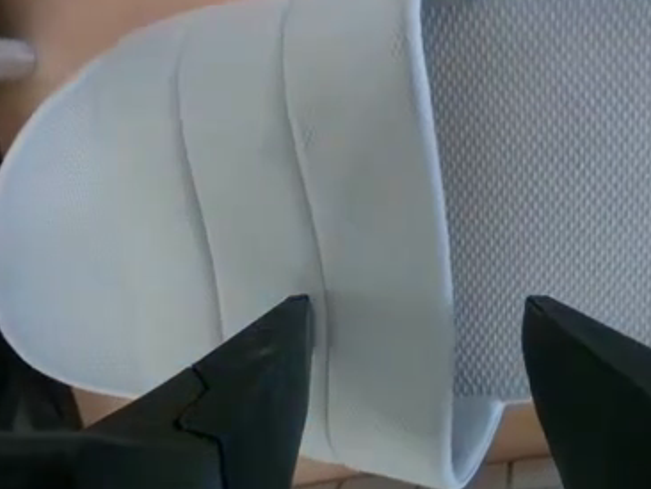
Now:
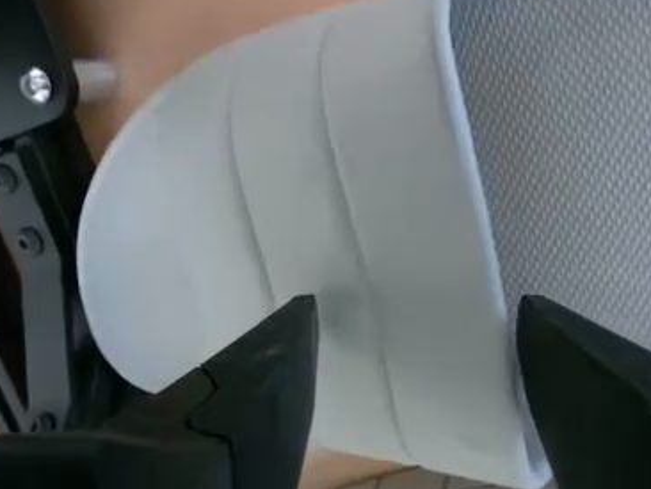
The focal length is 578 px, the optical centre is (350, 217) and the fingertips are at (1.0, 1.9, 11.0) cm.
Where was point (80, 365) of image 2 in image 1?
out of view
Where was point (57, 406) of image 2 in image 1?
out of view
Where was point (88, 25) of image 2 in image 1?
[5, 3]
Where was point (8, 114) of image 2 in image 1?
out of view
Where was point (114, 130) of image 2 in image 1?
[29, 110]
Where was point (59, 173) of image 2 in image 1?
out of view
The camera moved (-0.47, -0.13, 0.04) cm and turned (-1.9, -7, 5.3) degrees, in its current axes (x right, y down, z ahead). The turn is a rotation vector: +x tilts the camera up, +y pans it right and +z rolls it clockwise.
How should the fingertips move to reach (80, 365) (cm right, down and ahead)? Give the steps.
Match in image 1: out of view, so can't triangulate
Depth by eye ≈ 17.8 cm
Right of the camera = (x - centre x) * depth / focal length = (80 - 350) * 17.8 / 578 = -8.3 cm
Down from the camera = (y - centre y) * depth / focal length = (365 - 217) * 17.8 / 578 = 4.6 cm
From the fingertips = (right, down, depth) - fingertips = (-8.3, 4.6, 17.8) - (1.0, 1.9, 11.0) = (-9.3, 2.7, 6.8) cm
Between the fingers? no
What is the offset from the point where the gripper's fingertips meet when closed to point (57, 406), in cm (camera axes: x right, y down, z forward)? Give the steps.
Match in image 1: out of view, so can't triangulate
Depth by eye ≈ 17.3 cm
Right of the camera = (x - centre x) * depth / focal length = (57 - 350) * 17.3 / 578 = -8.8 cm
Down from the camera = (y - centre y) * depth / focal length = (406 - 217) * 17.3 / 578 = 5.7 cm
From the fingertips = (right, down, depth) - fingertips = (-8.8, 5.7, 17.3) - (1.0, 1.9, 11.0) = (-9.8, 3.8, 6.3) cm
Between the fingers? no
